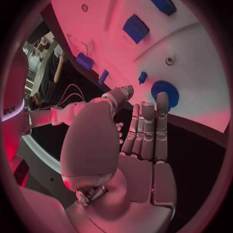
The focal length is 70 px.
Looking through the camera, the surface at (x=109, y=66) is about 16 centimetres away.
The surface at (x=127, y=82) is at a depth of 18 centimetres.
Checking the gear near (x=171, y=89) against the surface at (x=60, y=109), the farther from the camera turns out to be the surface at (x=60, y=109).
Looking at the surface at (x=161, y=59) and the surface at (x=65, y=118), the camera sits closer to the surface at (x=161, y=59).
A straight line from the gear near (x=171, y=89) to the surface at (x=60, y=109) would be 57 centimetres long.
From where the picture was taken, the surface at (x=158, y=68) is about 8 centimetres away.
